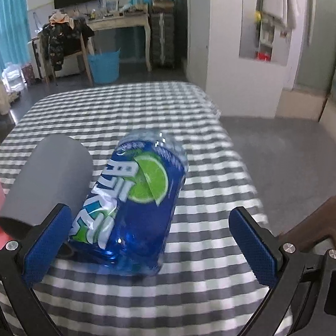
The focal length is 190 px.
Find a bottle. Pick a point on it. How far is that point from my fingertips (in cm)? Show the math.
Where the fingertips would meet: at (152, 204), depth ≈ 12.9 cm
Bottle: at (132, 206), depth ≈ 11.4 cm
Forward = object depth - fingertip depth = 11.4 - 12.9 = -1.5 cm
Right of the fingertips ≈ -1.2 cm
Down from the fingertips ≈ -0.2 cm
Total distance = √(forward² + right² + down²) = √((-1.5)² + (-1.2)² + (-0.2)²) = 1.9 cm
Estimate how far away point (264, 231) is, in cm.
7.3
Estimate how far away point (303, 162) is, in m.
0.88
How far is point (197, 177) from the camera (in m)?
0.20
